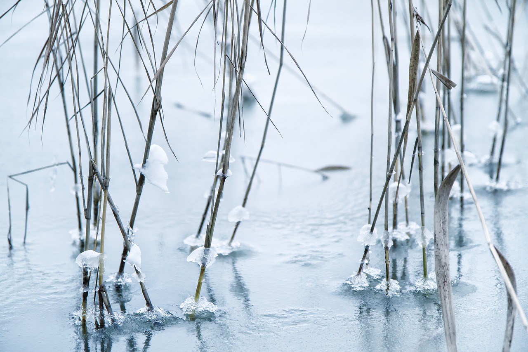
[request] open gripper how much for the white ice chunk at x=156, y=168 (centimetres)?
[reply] 4
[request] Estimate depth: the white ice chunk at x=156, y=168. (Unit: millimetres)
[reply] 1061
